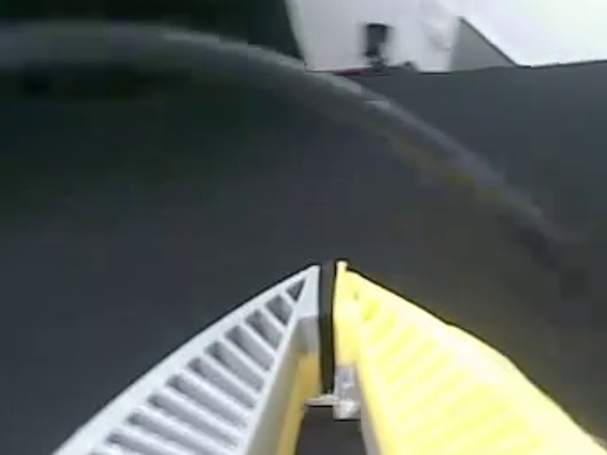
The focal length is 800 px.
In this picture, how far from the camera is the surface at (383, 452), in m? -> Approximately 0.091 m.
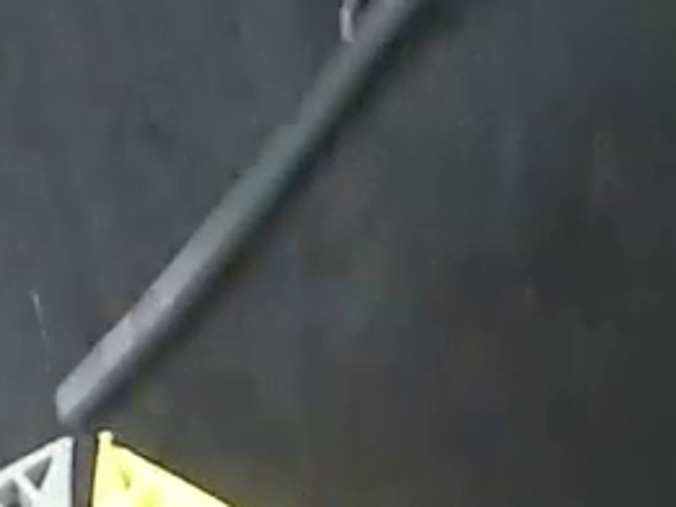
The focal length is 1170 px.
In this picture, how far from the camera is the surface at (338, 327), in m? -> Approximately 0.148 m.
